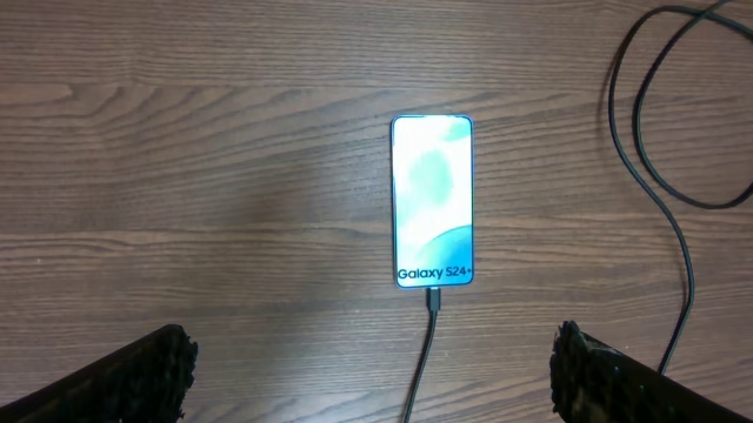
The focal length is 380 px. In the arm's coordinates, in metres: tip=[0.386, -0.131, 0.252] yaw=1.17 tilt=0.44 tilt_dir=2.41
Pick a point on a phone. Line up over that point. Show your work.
Phone: pixel (432, 139)
Where the gripper would land: (334, 238)
Gap right in the image ~ 0.087 m
Gap up in the image ~ 0.090 m
Image right, in the arm's axes = (cos(yaw), sin(yaw)) = (cos(1.17), sin(1.17)) = (0.390, 0.921)
Image up, in the arm's axes = (-sin(yaw), cos(yaw)) = (-0.921, 0.390)
Move = gap right * image right + gap up * image up = 0.087 * (0.390, 0.921) + 0.090 * (-0.921, 0.390) = (-0.049, 0.115) m
Goal = tip + move = (0.386, -0.131) + (-0.049, 0.115) = (0.337, -0.016) m
Length of the move = sqrt((-0.049)**2 + 0.115**2) = 0.125 m
Lined up to begin with (within 0.02 m)? 0.125 >= 0.02, so no
